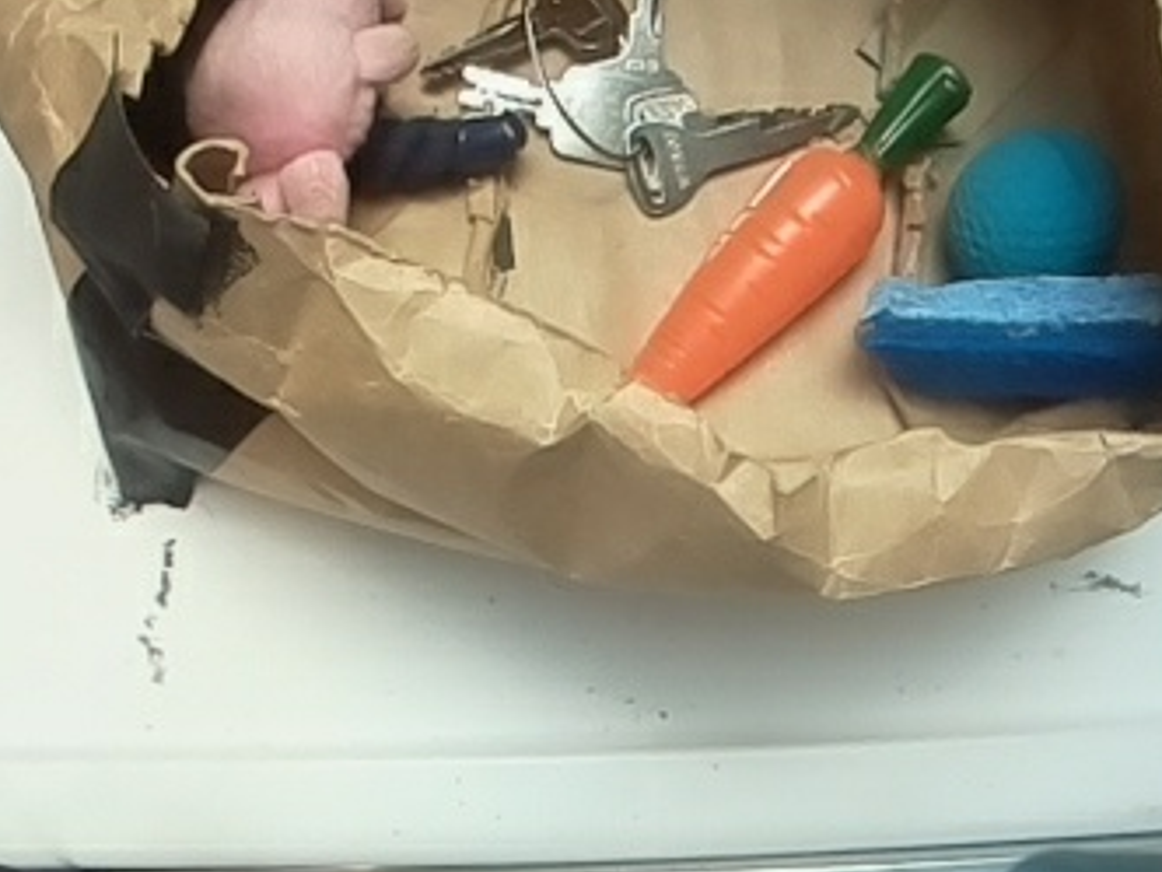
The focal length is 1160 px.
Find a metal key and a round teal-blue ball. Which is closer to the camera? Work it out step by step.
Metal key: pixel (670, 152), depth ≈ 30.6 cm
Round teal-blue ball: pixel (1034, 204), depth ≈ 26.9 cm
Comparison: 26.9 < 30.6
Closer to the camera: round teal-blue ball
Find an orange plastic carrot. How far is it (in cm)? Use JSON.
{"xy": [810, 229], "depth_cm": 28.3}
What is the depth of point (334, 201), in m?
0.271
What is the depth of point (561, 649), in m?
0.290
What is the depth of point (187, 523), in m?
0.294
